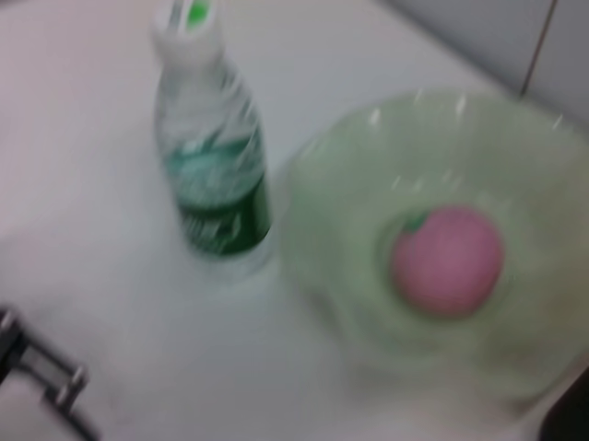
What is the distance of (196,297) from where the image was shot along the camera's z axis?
0.374 metres

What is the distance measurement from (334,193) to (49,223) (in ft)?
0.694

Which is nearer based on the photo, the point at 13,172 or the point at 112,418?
the point at 112,418

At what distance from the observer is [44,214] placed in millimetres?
423

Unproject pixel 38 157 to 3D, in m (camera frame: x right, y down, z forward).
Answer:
(-0.207, -0.051, 0.459)

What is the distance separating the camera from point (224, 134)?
29.1cm

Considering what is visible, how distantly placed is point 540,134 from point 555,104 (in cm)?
9.8

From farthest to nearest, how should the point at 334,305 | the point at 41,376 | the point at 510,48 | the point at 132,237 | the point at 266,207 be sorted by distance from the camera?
1. the point at 510,48
2. the point at 132,237
3. the point at 266,207
4. the point at 334,305
5. the point at 41,376

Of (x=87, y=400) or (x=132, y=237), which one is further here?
(x=132, y=237)

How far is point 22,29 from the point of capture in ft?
1.867

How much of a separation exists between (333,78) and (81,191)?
235 mm

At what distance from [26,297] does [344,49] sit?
1.130ft

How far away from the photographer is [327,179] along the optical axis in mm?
383

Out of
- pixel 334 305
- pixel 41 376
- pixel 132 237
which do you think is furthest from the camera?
pixel 132 237

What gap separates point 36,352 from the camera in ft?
0.868

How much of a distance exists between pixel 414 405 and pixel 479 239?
10.3 cm

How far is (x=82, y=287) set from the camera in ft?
1.255

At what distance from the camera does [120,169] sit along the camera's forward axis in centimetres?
44.7

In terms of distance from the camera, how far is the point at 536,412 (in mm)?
318

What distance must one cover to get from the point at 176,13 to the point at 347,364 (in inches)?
8.60

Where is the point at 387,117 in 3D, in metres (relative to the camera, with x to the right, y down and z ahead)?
(0.066, -0.074, 0.398)

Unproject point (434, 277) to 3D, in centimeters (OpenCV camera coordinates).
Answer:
(8.0, 3.3, 32.0)

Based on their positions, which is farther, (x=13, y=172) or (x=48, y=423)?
(x=13, y=172)
